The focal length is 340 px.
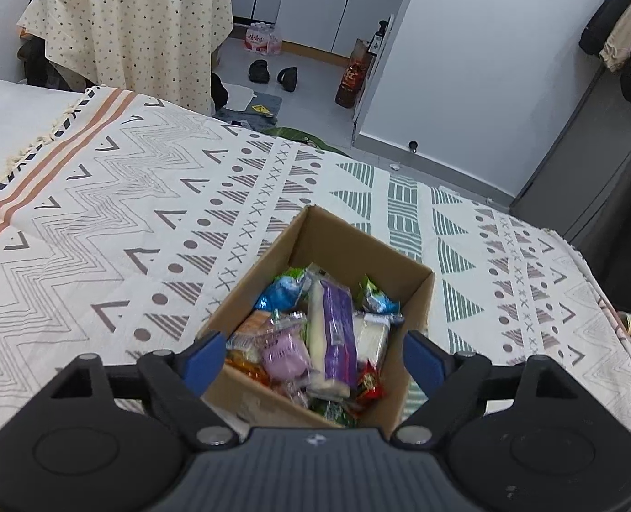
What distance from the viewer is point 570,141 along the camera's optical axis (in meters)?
1.191

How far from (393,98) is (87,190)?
4.377 ft

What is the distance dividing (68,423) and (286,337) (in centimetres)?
22.2

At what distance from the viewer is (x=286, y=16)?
2.126m

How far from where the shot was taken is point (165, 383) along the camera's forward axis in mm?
77

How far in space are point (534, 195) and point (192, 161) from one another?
1612 mm

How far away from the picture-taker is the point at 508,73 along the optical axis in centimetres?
115.0

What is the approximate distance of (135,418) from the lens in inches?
2.32

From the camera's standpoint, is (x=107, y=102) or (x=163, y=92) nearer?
(x=107, y=102)

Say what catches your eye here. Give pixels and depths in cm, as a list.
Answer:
- brown cardboard box (360, 242): 35.8 cm
- long purple-and-white bar (335, 333): 29.7 cm
- dark bottle (351, 82): 170.2 cm
- blue packet (283, 292): 32.8 cm
- dotted cloth (136, 32): 56.7 cm
- bedspread (114, 233): 38.0 cm

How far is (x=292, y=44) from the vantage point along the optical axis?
7.435 feet

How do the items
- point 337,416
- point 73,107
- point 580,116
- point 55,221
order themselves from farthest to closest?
point 580,116
point 73,107
point 55,221
point 337,416

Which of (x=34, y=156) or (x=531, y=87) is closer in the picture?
(x=34, y=156)

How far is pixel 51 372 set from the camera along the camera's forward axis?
0.246 m

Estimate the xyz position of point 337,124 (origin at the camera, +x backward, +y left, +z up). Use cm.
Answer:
(-168.2, -11.7, 68.4)

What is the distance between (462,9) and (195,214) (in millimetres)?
1324

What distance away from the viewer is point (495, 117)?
132.3cm

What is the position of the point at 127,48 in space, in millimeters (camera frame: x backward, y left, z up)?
(-599, 443, 488)
